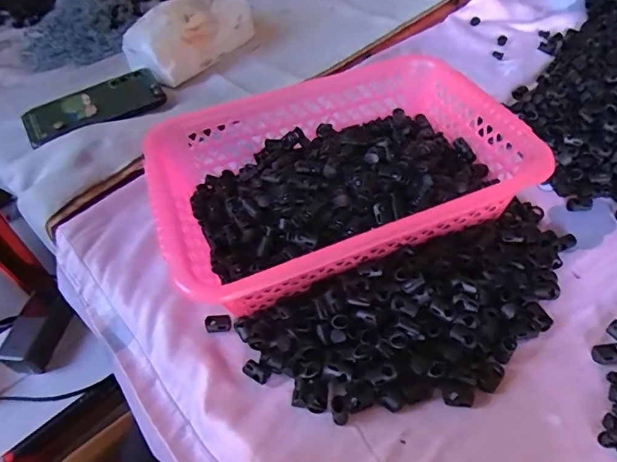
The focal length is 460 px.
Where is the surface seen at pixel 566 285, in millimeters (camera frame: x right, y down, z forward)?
(207, 44, 363)

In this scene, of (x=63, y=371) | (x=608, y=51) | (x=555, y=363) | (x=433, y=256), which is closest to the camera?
(x=555, y=363)

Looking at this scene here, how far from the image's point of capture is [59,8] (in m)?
0.72

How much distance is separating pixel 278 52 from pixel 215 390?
494 millimetres

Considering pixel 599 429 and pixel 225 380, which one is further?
pixel 225 380

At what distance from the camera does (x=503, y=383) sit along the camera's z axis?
313mm

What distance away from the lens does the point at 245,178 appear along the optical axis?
16.93 inches

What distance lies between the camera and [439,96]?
0.48 metres

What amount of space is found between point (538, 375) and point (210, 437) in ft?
0.76

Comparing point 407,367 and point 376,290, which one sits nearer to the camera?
point 407,367

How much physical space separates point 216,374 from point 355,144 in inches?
9.05

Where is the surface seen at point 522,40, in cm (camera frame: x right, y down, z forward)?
(29.4, -26.2, 63.5)

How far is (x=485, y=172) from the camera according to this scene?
1.372 ft

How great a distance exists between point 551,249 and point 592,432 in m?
0.15

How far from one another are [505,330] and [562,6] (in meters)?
0.61

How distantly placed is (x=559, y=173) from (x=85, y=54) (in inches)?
24.47

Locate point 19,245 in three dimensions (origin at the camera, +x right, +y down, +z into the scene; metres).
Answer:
(-0.513, 0.026, 0.851)

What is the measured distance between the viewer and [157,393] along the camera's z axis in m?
0.35

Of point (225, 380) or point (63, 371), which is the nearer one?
point (225, 380)

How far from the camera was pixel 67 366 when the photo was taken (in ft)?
2.38

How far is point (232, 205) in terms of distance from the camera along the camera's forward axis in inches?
15.80

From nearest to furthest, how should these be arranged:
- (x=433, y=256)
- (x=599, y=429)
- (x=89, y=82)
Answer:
(x=599, y=429) → (x=433, y=256) → (x=89, y=82)

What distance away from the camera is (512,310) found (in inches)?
13.24
